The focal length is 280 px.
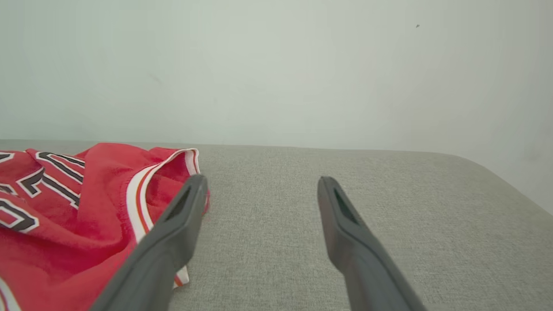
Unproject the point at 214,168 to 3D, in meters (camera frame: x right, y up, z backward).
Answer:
(-0.084, -0.017, -0.380)

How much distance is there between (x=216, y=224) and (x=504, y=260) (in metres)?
0.27

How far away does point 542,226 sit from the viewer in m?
0.33

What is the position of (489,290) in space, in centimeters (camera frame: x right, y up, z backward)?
(17.4, -11.0, -23.8)

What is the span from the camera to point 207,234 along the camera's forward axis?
0.26 m

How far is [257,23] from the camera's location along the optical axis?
547 mm

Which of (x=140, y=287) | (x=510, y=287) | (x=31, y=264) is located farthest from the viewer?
(x=510, y=287)

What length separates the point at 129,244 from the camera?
212mm

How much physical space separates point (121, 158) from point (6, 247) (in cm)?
13.9

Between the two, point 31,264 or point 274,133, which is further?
point 274,133

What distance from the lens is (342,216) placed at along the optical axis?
0.295ft

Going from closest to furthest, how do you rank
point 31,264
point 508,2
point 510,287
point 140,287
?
1. point 140,287
2. point 31,264
3. point 510,287
4. point 508,2

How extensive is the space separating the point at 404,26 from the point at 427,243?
0.45 m

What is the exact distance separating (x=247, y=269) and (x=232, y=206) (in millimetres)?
81

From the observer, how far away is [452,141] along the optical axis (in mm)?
664

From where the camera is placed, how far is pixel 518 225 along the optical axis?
0.32 m

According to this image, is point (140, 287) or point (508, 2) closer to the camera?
point (140, 287)

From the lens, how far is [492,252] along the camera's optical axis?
27.8 centimetres

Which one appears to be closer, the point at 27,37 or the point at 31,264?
the point at 31,264

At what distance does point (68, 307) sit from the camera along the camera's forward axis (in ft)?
0.52

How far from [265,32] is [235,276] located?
473mm

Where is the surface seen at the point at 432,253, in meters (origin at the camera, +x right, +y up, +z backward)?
(0.142, -0.090, -0.268)
